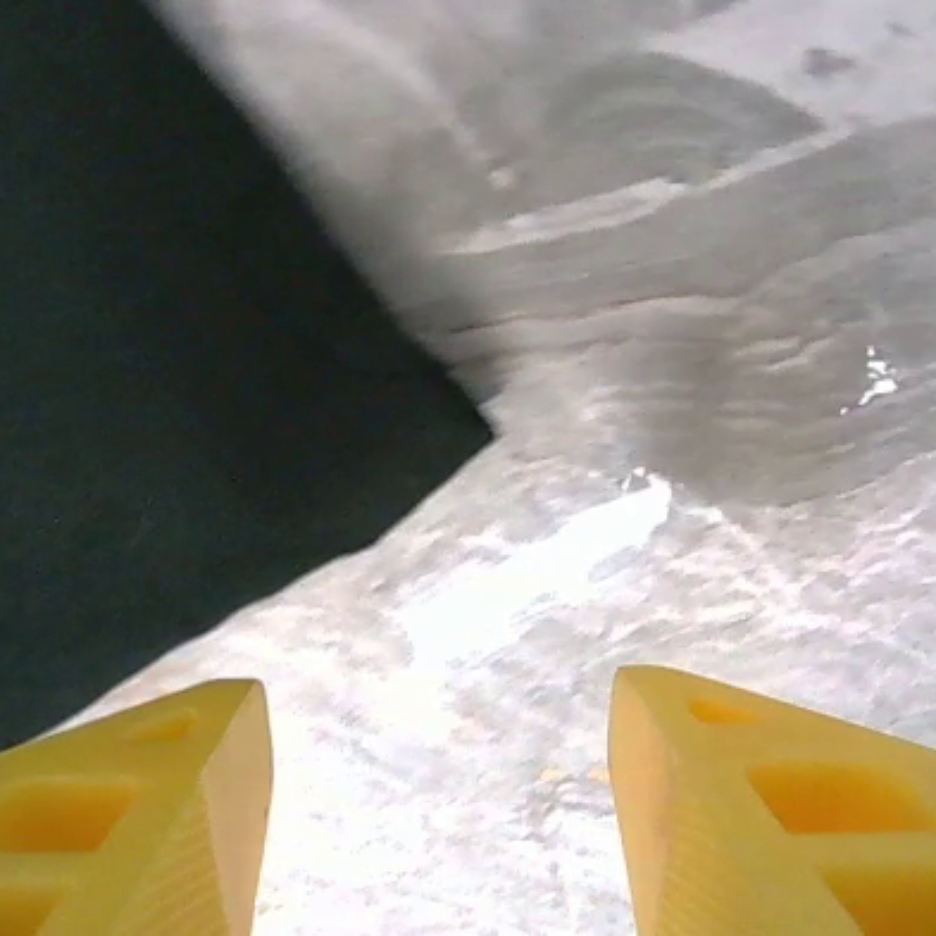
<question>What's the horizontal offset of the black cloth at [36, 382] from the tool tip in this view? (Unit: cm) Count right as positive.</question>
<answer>-5</answer>
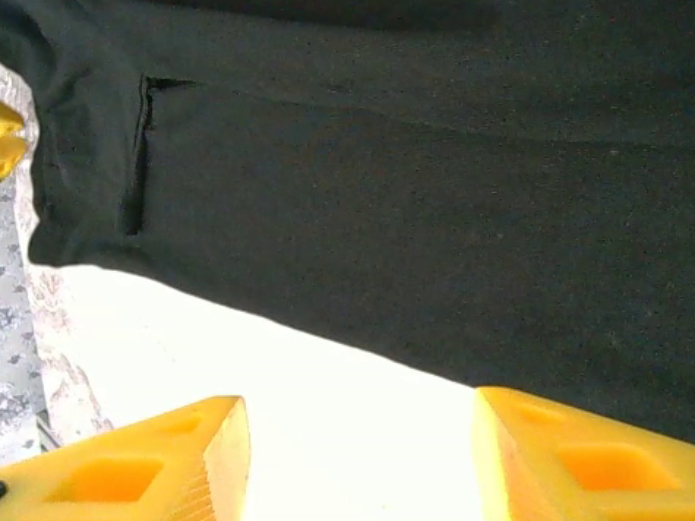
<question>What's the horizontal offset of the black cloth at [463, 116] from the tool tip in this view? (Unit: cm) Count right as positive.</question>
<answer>4</answer>
